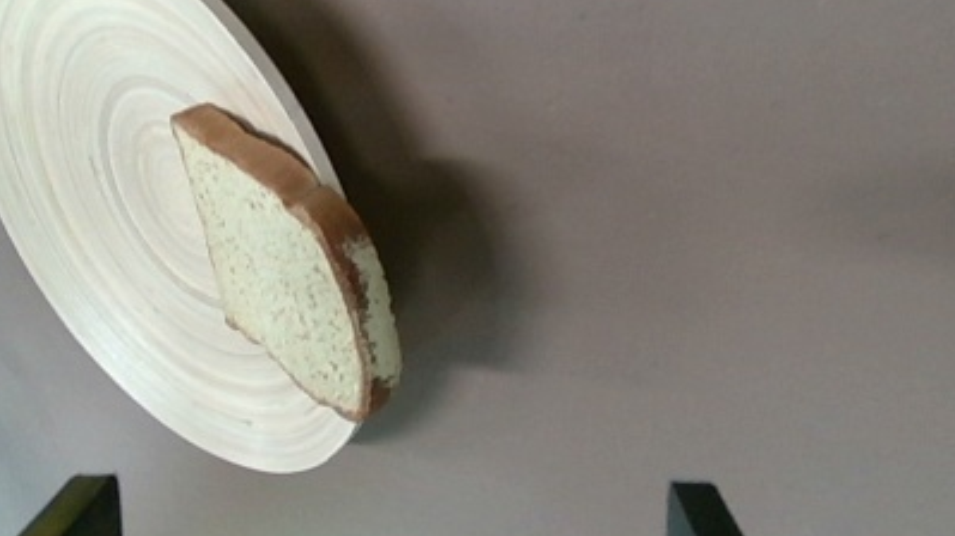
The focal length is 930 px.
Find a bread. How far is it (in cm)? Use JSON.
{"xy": [295, 257], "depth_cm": 34.8}
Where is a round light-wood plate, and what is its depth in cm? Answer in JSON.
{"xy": [87, 39], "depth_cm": 45.0}
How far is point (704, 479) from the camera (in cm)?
35.9
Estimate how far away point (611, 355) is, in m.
0.361
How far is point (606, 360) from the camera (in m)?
0.364
